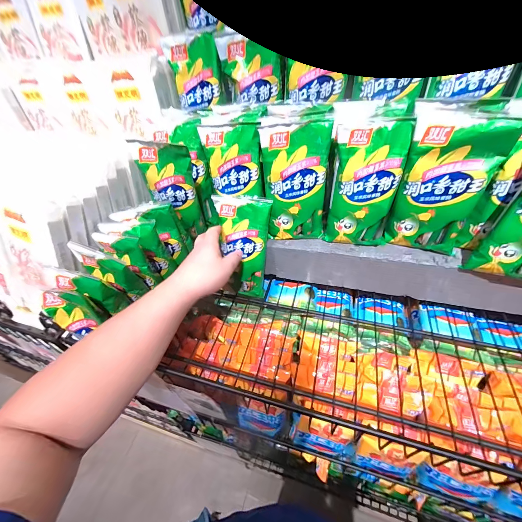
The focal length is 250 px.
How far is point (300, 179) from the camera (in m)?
0.392
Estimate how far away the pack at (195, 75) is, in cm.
42.8
